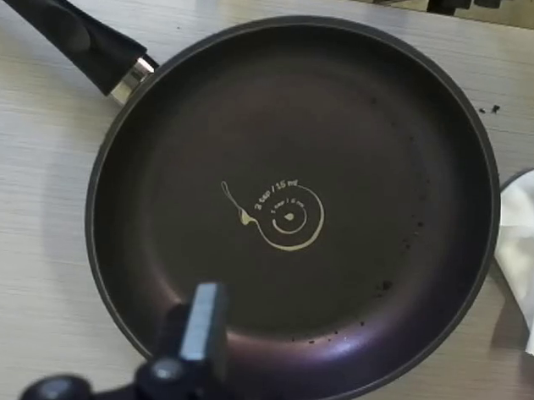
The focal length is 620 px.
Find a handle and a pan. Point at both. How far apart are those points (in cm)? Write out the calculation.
Handle: at (96, 47), depth ≈ 42.7 cm
Pan: at (293, 183), depth ≈ 52.4 cm
Offset across the image ≈ 16.1 cm
Depth offset = 52.4 - 42.7 = 9.7 cm
Total distance = √(offset across the image² + depth offset²) = √(16.1² + 9.7²) = 18.8 cm
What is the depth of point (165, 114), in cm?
48.7
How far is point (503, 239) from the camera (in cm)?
53.3
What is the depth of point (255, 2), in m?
0.48
